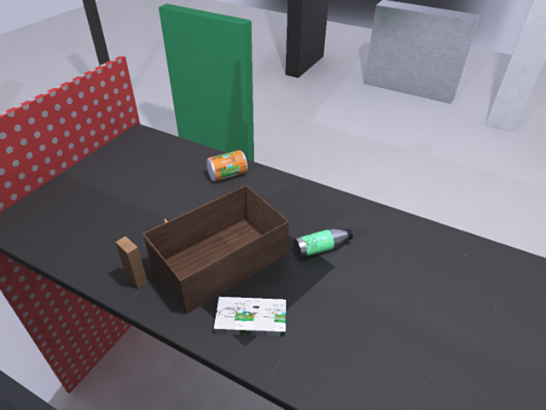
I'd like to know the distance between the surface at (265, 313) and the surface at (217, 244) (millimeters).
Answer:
258 millimetres
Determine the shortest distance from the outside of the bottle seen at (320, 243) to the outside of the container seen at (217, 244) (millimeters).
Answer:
21 millimetres
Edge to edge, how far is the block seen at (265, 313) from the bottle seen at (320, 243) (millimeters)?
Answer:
136 millimetres
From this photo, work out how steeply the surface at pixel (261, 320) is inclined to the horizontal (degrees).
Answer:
0°
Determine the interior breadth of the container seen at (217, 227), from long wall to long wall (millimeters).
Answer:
172 millimetres
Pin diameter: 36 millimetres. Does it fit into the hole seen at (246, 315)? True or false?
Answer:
False
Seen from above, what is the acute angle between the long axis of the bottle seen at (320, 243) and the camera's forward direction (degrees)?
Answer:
68°
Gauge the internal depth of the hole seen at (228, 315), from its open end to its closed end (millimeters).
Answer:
5 millimetres
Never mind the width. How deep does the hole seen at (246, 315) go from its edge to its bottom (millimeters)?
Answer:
7 millimetres
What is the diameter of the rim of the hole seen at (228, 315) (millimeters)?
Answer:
41 millimetres
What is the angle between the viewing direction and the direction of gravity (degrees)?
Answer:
49°
